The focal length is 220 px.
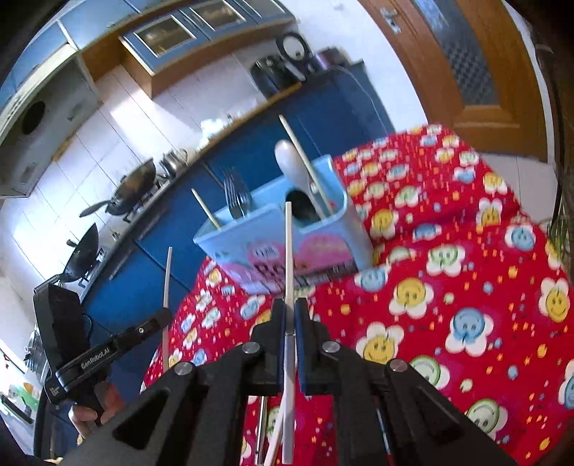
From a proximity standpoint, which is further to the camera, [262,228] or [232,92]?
[232,92]

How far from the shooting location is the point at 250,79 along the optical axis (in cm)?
116.5

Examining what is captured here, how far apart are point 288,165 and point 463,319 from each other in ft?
0.708

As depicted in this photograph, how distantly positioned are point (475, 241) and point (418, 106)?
4.683ft

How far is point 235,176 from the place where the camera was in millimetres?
248

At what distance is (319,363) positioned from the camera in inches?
2.75

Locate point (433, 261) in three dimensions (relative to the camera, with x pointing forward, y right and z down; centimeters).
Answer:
(16.9, 13.3, 1.1)

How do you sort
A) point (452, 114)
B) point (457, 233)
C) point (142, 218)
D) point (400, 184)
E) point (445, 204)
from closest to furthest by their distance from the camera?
point (457, 233) < point (445, 204) < point (400, 184) < point (142, 218) < point (452, 114)

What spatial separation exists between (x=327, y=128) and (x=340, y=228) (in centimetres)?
100.5

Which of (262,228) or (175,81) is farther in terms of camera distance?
(175,81)

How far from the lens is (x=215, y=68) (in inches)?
40.16

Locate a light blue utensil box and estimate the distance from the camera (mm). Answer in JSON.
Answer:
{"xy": [274, 230], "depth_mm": 209}

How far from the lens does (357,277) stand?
217mm

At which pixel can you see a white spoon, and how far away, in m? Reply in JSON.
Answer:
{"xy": [292, 161], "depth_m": 0.215}

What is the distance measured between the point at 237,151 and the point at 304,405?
0.844 m

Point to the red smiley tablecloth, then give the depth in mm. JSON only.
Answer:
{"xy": [448, 287], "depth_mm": 145}

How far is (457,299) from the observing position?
0.134 m

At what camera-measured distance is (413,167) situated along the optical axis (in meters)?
0.279

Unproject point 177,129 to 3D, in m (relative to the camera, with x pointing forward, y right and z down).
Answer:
(1.035, -0.648, -0.704)

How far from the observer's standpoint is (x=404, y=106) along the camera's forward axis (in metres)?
1.092
